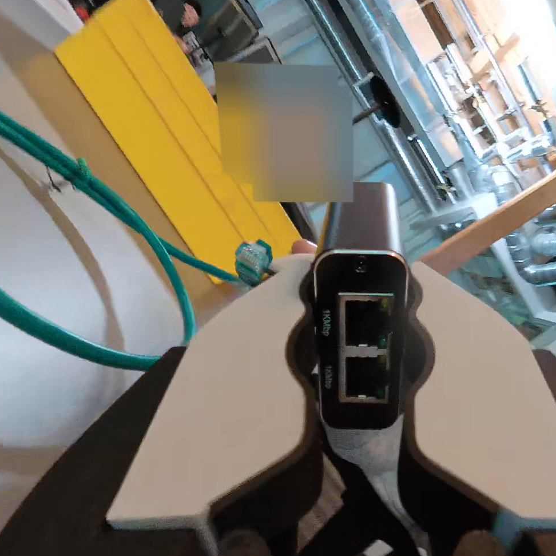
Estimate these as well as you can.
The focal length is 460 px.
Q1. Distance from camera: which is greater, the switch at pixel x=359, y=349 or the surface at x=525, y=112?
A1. surface at x=525, y=112

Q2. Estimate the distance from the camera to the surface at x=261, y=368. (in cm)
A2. 9.0

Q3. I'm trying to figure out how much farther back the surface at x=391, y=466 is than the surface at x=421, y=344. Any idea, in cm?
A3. 32.4

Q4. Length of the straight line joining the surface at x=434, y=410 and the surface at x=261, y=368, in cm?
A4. 3.4

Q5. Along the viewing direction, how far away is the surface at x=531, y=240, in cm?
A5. 395.1

